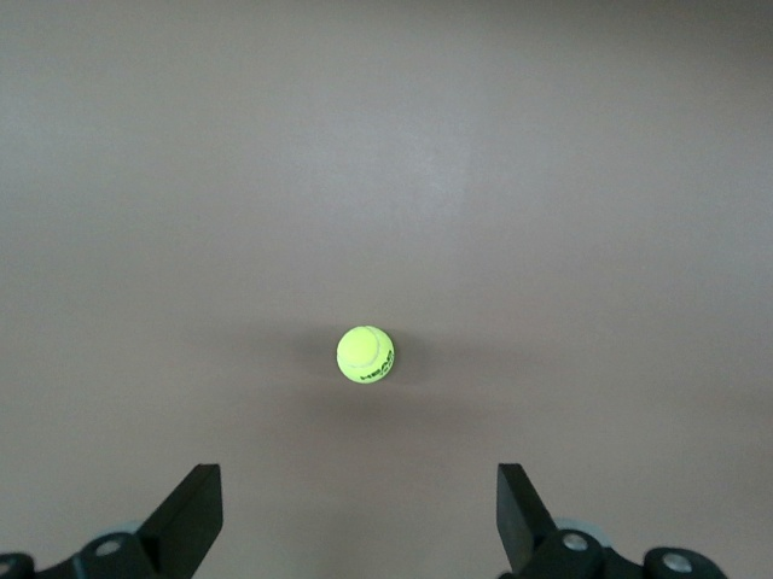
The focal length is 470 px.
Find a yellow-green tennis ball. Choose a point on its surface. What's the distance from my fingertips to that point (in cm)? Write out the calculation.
Where the fingertips would meet: at (360, 471), depth ≈ 16.4 cm
Yellow-green tennis ball: at (366, 350), depth ≈ 52.6 cm
Ahead = object depth - fingertip depth = 52.6 - 16.4 = 36.2 cm
Right of the fingertips ≈ -1.6 cm
Down from the fingertips ≈ 0.0 cm
Straight-line distance = √(ahead² + right² + down²) = √(36.2² + (-1.6)² + 0.0²) = 36.2 cm
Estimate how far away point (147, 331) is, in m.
0.583
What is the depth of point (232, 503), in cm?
60.6
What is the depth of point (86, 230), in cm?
57.0
